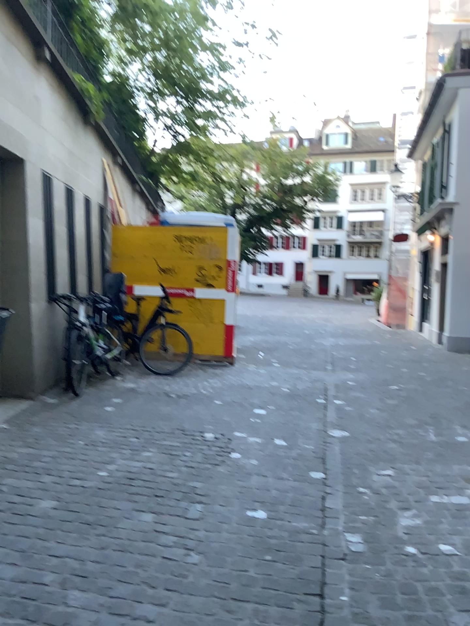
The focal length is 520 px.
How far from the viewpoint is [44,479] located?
125 inches

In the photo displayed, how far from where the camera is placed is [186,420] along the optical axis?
15.1 feet

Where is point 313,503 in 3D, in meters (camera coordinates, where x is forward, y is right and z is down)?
(3.04, 0.46, 1.15)

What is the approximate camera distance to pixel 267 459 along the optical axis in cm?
374

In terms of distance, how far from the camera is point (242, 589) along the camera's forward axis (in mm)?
2188

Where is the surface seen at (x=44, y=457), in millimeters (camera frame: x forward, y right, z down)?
(3555, -1296, 1032)

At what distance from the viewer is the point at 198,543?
2.52m

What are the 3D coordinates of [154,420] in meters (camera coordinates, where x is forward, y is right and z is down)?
(4.56, -0.70, 1.00)

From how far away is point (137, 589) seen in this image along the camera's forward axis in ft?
6.98

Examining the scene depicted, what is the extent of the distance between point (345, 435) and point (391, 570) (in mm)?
2036

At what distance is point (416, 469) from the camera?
3.60 metres

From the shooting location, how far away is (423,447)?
13.3 ft

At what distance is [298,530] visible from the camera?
2.71 m

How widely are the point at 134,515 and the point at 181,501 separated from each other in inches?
12.2

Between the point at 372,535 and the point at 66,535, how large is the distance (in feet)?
5.01
